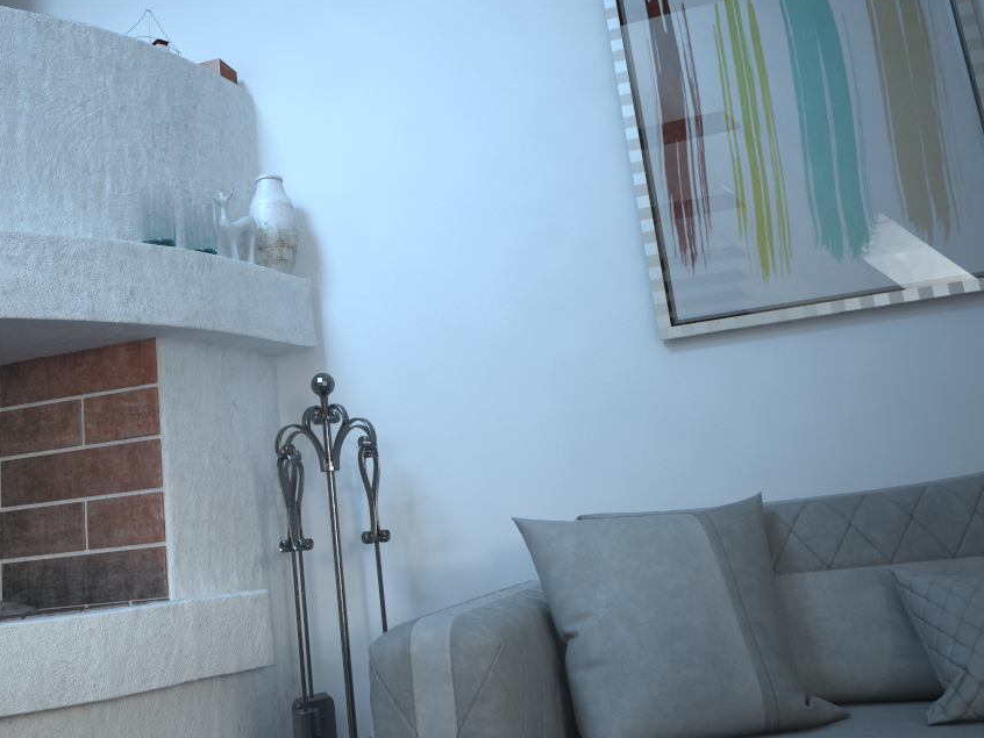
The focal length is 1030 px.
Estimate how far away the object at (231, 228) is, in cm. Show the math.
Edges: (218, 191), (252, 263)
Actual size ~ 24.5 cm
Size in the image = sqrt((252 - 218)**2 + (263 - 191)**2) = 80 px
Depth = focal length * actual size / size in the image = 1030 * 24.5 / 80 = 315.4 cm
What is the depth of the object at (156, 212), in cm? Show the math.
Edges: (157, 186), (159, 245)
Actual size ~ 16.5 cm
Size in the image = sqrt((159 - 157)**2 + (245 - 186)**2) = 59 px
Depth = focal length * actual size / size in the image = 1030 * 16.5 / 59 = 288.1 cm
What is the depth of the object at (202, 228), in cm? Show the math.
Edges: (199, 197), (201, 251)
Actual size ~ 16.1 cm
Size in the image = sqrt((201 - 199)**2 + (251 - 197)**2) = 54 px
Depth = focal length * actual size / size in the image = 1030 * 16.1 / 54 = 307.1 cm
